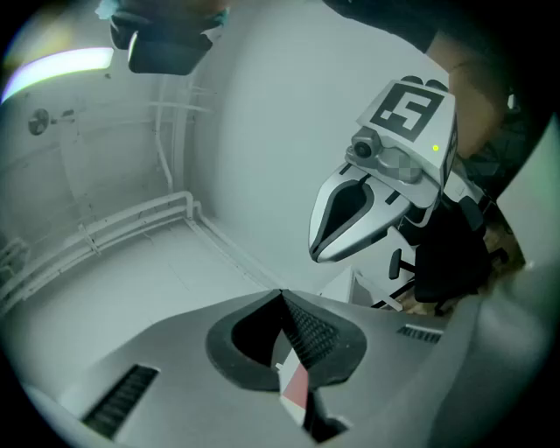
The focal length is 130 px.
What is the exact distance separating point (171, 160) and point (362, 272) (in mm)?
3100

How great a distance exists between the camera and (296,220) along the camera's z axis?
1358mm

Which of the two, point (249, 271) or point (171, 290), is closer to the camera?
point (171, 290)

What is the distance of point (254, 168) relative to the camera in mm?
1406

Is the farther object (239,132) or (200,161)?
(200,161)

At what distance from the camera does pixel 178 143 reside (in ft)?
5.206

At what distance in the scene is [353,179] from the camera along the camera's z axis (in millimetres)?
123

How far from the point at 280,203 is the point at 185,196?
132.7cm

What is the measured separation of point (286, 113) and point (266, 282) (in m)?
1.852

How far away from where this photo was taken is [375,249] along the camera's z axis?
106.6 cm

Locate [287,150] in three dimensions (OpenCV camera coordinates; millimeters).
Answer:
(69, -720, 1174)

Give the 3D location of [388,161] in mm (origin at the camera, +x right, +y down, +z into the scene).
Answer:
(93, -55, 89)

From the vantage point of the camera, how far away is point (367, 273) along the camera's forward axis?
116.1cm

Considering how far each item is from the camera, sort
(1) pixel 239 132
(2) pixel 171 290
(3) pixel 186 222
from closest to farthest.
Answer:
(2) pixel 171 290, (1) pixel 239 132, (3) pixel 186 222

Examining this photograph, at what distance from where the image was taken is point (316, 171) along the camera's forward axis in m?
1.116

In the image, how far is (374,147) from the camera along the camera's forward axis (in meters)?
0.091
